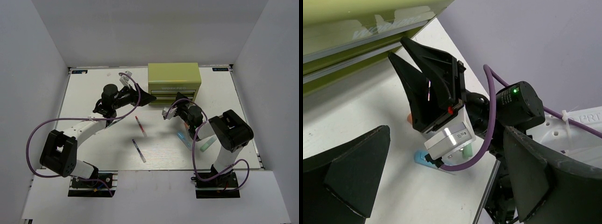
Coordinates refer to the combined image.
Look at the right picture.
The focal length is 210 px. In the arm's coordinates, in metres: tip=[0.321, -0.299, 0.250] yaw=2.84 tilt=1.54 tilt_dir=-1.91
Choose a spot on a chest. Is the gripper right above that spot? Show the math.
Chest: pixel (365, 7)
Going straight down, the gripper lands at: (320, 191)
Error right in the picture ≈ -0.074 m (measured in the arm's xy plane; from this camera angle, the point appears right of the landing spot)
Error up in the picture ≈ 0.104 m
Picture right, in the arm's axes = (cos(yaw), sin(yaw)) = (cos(2.84), sin(2.84)) = (-0.955, 0.297)
Picture up, in the arm's axes = (-sin(yaw), cos(yaw)) = (-0.297, -0.955)
Move = error right · picture right + error up · picture up = -0.074 · (-0.955, 0.297) + 0.104 · (-0.297, -0.955) = (0.040, -0.121) m
New position = tip + move = (0.321, -0.299) + (0.040, -0.121) = (0.361, -0.420) m
Distance to move = √(0.040² + (-0.121)²) = 0.127 m
Lined up (within 0.02 m)? 0.127 ≥ 0.02, so no
